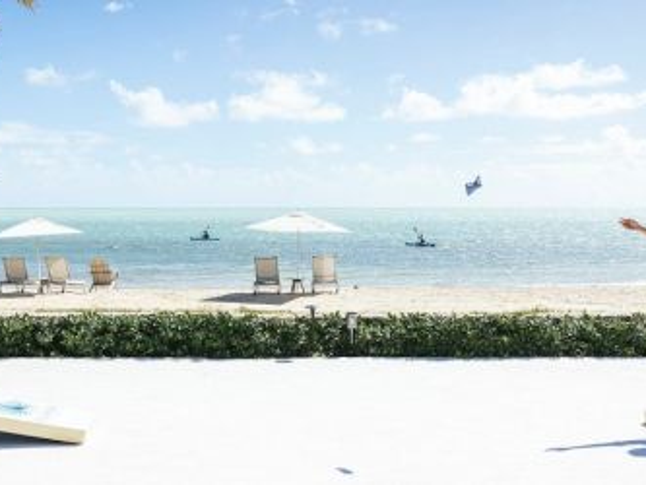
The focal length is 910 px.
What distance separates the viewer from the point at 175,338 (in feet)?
31.5

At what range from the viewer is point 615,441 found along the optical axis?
596 cm

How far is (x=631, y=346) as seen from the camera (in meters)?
9.82

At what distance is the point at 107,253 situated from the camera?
70566 mm

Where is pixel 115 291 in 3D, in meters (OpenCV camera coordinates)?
(-4.63, 1.11, 20.05)

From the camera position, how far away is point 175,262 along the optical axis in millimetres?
57668

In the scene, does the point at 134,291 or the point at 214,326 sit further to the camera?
the point at 134,291

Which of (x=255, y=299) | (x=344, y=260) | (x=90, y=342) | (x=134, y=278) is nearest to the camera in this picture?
(x=90, y=342)

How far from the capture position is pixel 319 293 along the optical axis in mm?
19493

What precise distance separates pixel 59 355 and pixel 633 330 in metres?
6.16

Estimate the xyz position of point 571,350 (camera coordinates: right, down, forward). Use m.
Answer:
(2.64, 1.15, 9.73)

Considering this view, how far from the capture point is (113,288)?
22.6m

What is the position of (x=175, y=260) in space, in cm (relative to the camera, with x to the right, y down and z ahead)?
(-982, 123, 5994)

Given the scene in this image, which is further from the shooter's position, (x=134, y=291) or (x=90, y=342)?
(x=134, y=291)

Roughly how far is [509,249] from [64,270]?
63803 millimetres

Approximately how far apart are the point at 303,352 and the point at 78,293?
11443 millimetres

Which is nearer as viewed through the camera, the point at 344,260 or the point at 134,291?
the point at 134,291

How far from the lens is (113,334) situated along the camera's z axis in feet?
31.7

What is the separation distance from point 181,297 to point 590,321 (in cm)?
1033

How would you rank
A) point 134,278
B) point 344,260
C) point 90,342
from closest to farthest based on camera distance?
1. point 90,342
2. point 134,278
3. point 344,260

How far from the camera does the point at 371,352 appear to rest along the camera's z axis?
31.6 ft

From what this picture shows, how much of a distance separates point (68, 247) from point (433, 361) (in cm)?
7335

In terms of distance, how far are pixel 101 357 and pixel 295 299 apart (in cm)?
871
